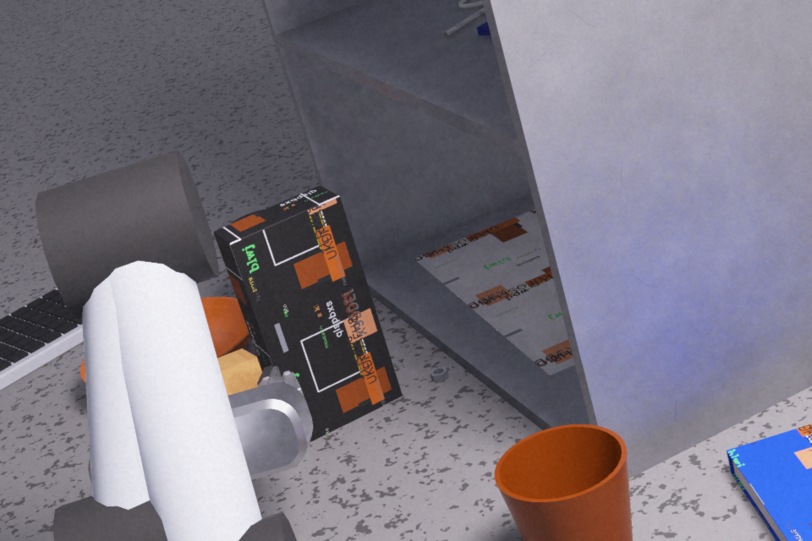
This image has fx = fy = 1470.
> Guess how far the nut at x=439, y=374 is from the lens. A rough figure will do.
116cm.
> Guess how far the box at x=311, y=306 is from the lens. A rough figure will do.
110cm.
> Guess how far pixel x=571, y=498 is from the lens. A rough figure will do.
83cm.
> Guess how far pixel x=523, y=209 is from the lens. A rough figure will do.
140cm.
